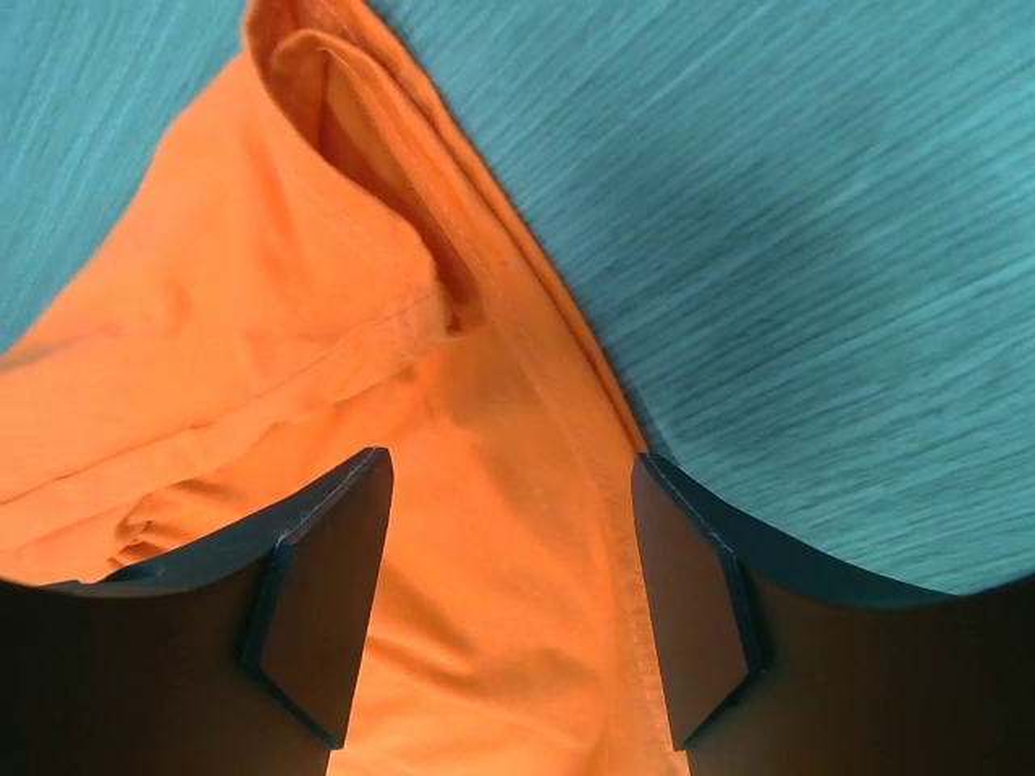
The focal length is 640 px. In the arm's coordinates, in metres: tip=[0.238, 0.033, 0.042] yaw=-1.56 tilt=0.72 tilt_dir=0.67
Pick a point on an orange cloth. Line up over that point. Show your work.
Orange cloth: pixel (317, 286)
Spot straight below the gripper: (555, 427)
Error right in the image ≈ -0.070 m
Error up in the image ≈ 0.034 m
Image right, in the arm's axes = (cos(yaw), sin(yaw)) = (cos(-1.56), sin(-1.56)) = (0.011, -1.000)
Image up, in the arm's axes = (-sin(yaw), cos(yaw)) = (1.000, 0.011)
Move = error right × image right + error up × image up = -0.070 × (0.011, -1.000) + 0.034 × (1.000, 0.011) = (0.033, 0.070) m
Goal = tip + move = (0.238, 0.033) + (0.033, 0.070) = (0.271, 0.103) m
Distance to move = √(0.033² + 0.070²) = 0.077 m
Lined up already (within 0.02 m)? 0.077 ≥ 0.02, so no
